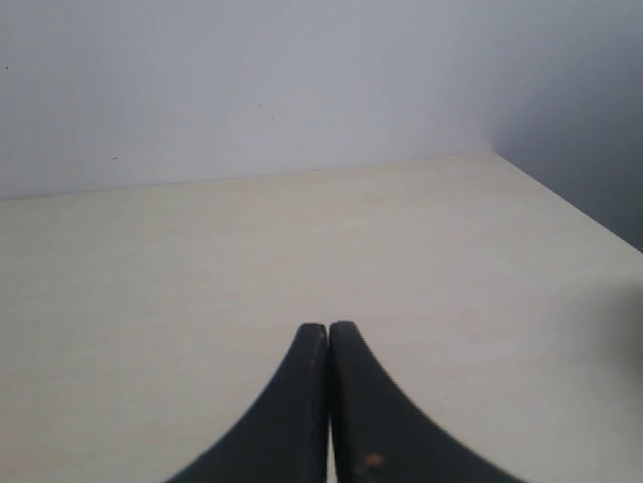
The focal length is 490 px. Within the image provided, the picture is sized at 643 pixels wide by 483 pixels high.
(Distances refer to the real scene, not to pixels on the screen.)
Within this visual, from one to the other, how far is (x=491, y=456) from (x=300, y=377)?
0.274 meters

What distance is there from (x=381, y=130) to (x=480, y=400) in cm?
43.4

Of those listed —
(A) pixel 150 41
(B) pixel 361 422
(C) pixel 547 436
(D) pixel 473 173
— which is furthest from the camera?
(D) pixel 473 173

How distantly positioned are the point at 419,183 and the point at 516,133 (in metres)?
0.198

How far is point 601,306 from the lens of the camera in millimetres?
435

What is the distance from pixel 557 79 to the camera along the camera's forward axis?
710mm

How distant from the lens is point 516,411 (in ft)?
1.116

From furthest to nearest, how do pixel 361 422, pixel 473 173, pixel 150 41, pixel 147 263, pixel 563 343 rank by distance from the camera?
pixel 473 173, pixel 150 41, pixel 147 263, pixel 563 343, pixel 361 422

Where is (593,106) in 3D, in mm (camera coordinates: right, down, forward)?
(407, -172, 744)

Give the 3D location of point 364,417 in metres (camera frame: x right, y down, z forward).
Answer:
(0.007, 0.030, 0.077)

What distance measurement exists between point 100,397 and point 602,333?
391 mm

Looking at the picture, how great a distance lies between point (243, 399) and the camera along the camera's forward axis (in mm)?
355

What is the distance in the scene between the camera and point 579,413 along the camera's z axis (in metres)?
0.338

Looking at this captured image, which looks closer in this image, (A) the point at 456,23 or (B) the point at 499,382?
(B) the point at 499,382

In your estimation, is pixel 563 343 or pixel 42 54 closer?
pixel 563 343

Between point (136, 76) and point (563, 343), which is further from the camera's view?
point (136, 76)

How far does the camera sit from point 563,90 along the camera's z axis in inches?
28.36

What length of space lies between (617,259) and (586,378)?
18.6cm

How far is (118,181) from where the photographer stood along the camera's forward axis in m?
0.668

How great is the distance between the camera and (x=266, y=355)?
39.2 cm

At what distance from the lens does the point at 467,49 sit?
66.2 centimetres

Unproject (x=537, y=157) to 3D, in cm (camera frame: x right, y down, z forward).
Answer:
(33.8, -10.0, 77.5)

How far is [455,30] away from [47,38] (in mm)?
490
